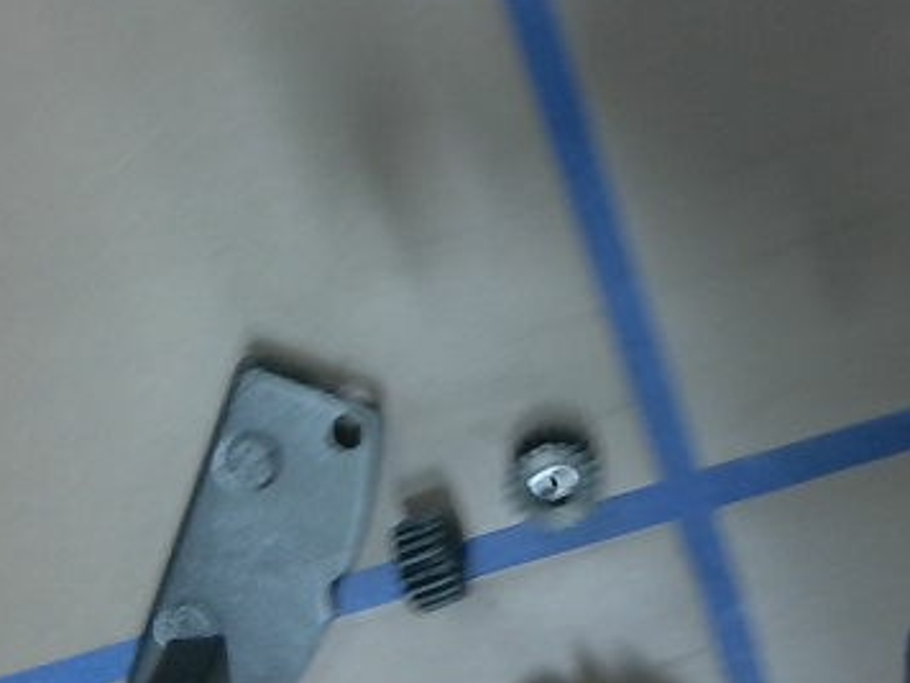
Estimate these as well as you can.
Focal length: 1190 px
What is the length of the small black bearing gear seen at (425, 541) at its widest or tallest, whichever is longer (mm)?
I'd put the small black bearing gear seen at (425, 541) at 23 mm.

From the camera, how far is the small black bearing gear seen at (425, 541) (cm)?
About 27.7 cm from the camera.

